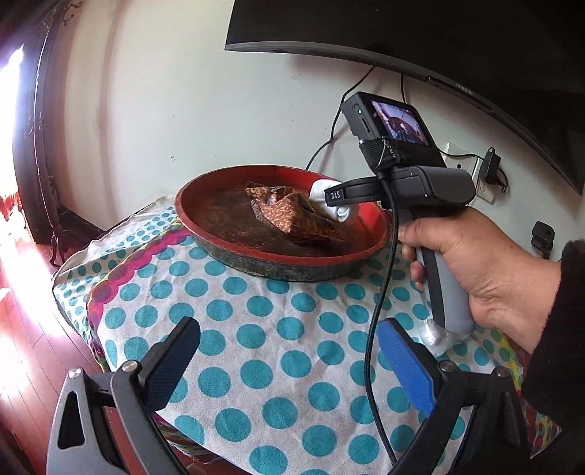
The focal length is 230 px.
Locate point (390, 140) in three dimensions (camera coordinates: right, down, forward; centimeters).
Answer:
(7.6, -8.3, 14.0)

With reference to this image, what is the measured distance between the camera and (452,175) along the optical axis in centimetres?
12.3

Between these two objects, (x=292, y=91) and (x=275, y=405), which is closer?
(x=275, y=405)

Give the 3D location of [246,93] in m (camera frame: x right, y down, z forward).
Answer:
(-0.104, -0.395, 0.452)

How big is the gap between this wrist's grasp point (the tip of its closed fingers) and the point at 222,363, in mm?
76

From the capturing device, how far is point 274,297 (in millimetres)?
219

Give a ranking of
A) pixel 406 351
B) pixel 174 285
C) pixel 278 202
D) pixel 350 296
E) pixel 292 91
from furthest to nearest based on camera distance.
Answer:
pixel 292 91
pixel 278 202
pixel 350 296
pixel 174 285
pixel 406 351

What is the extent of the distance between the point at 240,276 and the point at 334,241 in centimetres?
13.9

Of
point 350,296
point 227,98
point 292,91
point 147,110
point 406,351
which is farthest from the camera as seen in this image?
point 147,110

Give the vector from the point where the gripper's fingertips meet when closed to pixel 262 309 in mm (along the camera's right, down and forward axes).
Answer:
(-24, 18, 74)

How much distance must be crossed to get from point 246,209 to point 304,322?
22.6 centimetres

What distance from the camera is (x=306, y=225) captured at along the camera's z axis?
9.81 inches

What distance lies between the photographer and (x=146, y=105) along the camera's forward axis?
53.3cm

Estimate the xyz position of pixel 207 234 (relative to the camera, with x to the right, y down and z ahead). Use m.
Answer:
(-0.083, -0.018, 0.218)

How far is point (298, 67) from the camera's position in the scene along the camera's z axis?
1.261 ft

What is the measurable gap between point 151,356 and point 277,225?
0.190m

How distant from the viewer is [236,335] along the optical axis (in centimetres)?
17.6

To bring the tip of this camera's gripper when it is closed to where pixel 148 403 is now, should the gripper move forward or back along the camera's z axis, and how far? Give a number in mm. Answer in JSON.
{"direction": "back", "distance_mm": 78}

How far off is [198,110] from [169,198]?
1.017 ft

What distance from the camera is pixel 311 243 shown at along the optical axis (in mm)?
304

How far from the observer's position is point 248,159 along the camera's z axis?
54.8cm

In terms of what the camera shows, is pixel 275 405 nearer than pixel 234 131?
Yes

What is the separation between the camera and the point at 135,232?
1.659ft

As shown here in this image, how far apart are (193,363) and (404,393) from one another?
0.176 m

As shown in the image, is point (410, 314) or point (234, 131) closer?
point (410, 314)

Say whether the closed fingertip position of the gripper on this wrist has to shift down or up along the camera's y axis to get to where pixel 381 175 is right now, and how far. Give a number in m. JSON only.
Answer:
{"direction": "up", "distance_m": 0.090}

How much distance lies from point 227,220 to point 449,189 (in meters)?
0.287
